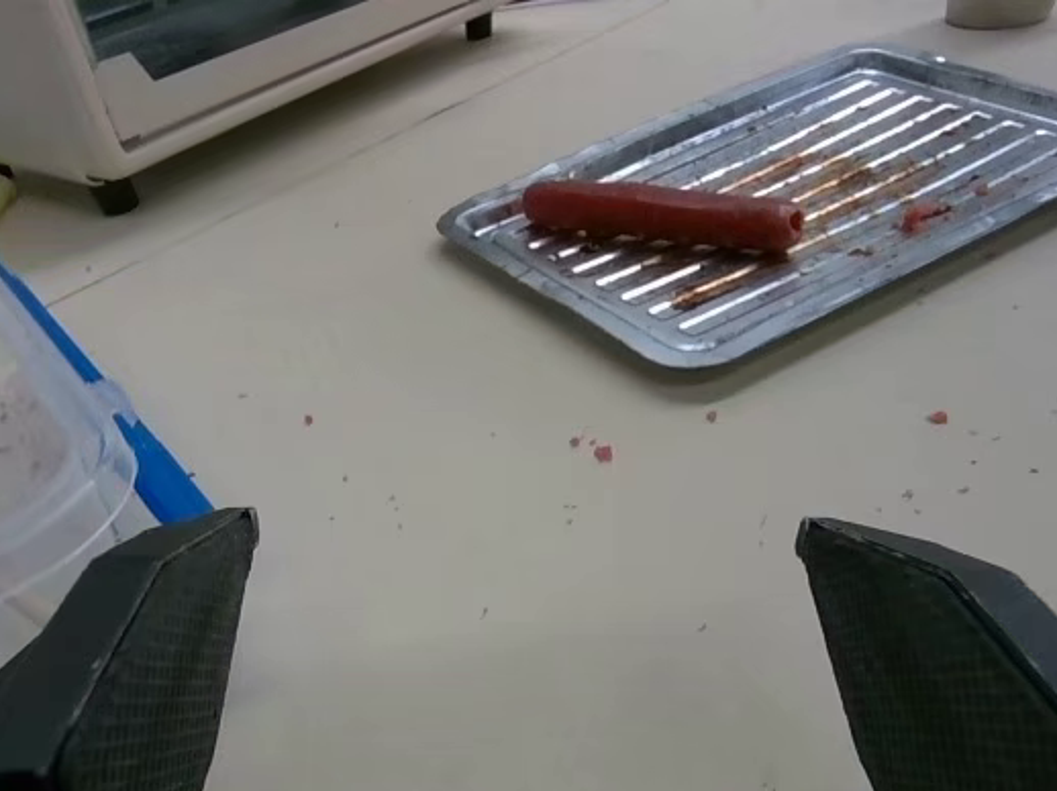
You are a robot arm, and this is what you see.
Question: How long would the small glossy reddish-brown sausage at (647, 213) be if I held it up to a ruler?
Answer: 9.7 cm.

Question: Jaw opening for the small glossy reddish-brown sausage at (647, 213)?
Answer: 1.6 cm.

Question: From where this photo was taken, how far away is the tray at (856, 133)?
Answer: 31.2 cm.

